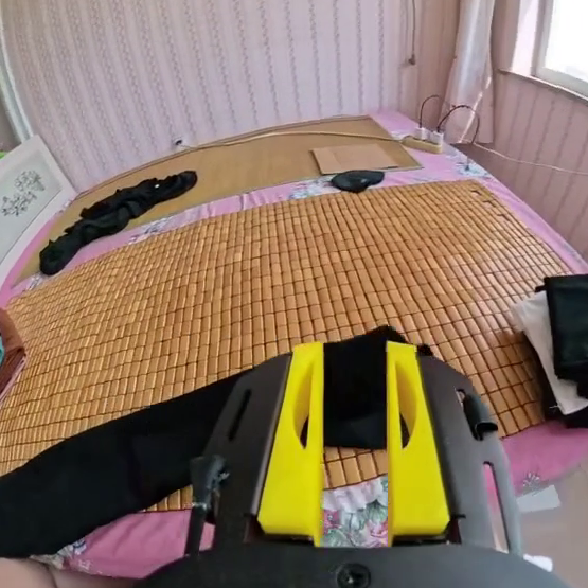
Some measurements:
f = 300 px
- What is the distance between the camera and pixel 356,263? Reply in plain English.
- The estimated depth of pixel 356,263 from the camera is 24.4in.
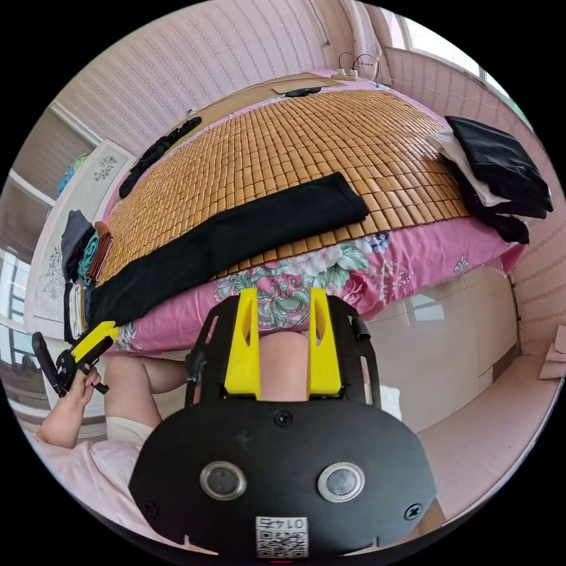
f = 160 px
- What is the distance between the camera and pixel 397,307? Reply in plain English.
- The estimated depth of pixel 397,307 from the camera is 23.2in.
